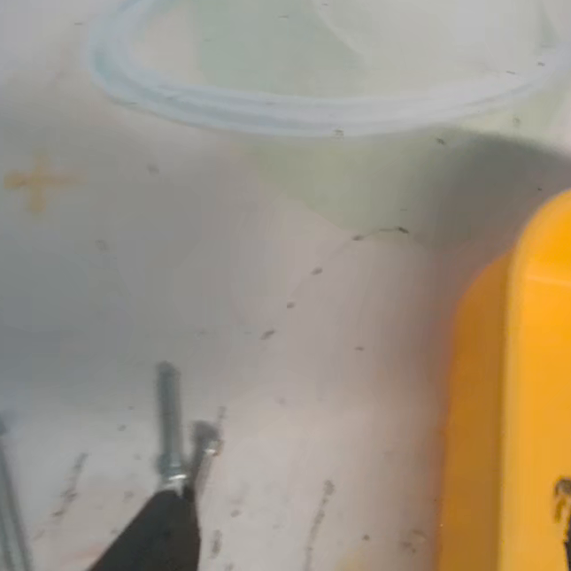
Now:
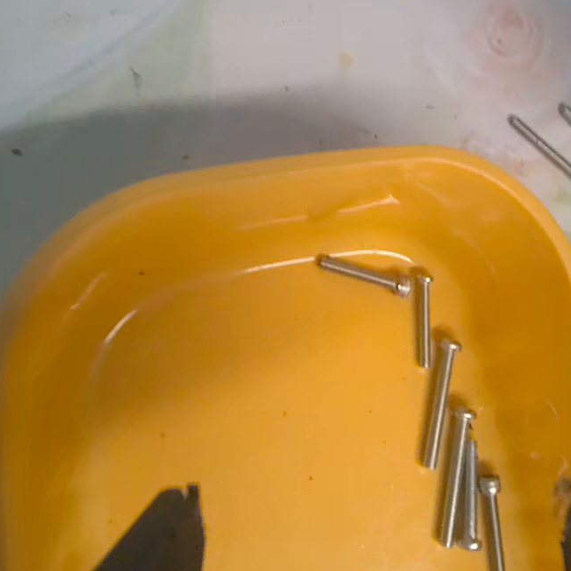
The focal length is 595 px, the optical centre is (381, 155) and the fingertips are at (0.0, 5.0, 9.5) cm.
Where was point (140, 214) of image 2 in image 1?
out of view
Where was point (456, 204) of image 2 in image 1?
out of view
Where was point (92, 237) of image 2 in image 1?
[560, 212]
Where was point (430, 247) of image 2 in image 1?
out of view
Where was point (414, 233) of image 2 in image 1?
out of view
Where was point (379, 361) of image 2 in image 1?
out of view
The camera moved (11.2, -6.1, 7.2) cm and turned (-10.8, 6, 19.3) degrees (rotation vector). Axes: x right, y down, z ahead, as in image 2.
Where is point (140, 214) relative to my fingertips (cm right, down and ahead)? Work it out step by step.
Same point in image 1: out of view, so can't triangulate
Depth ~ 15.8 cm
Right of the camera ~ -6.4 cm
Down from the camera ~ 1.4 cm
Offset = (right, down, depth) - fingertips = (-6.4, 1.4, 15.8) - (0.0, 5.0, 9.5) = (-6.4, -3.6, 6.3) cm
Between the fingers? no
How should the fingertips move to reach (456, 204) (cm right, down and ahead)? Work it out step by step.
Same point in image 1: out of view, so can't triangulate
Depth ~ 20.7 cm
Right of the camera = (x - centre x) * depth / focal length = (456 - 381) * 20.7 / 595 = 2.6 cm
Down from the camera = (y - centre y) * depth / focal length = (204 - 155) * 20.7 / 595 = 1.7 cm
Offset = (right, down, depth) - fingertips = (2.6, 1.7, 20.7) - (0.0, 5.0, 9.5) = (2.6, -3.3, 11.2) cm
Between the fingers? no
